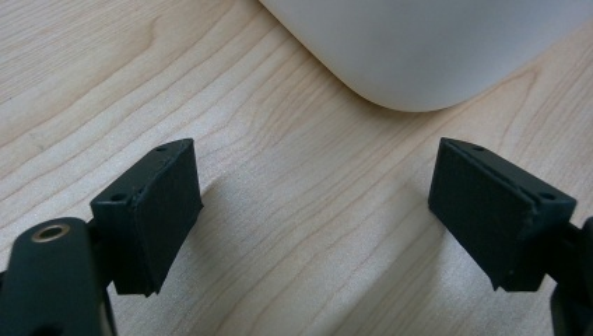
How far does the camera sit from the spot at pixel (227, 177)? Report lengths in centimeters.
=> I'd estimate 11.0 centimeters.
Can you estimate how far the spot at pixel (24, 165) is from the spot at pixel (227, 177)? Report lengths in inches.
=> Around 2.9 inches.
